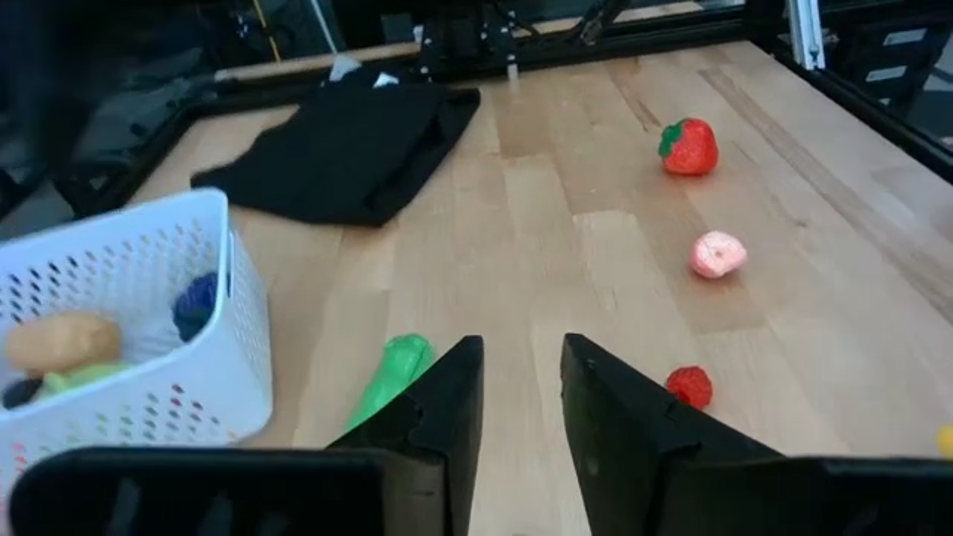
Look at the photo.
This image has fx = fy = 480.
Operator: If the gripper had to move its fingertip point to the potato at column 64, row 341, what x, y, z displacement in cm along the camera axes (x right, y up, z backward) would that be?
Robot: (-27.0, -2.4, -18.8)
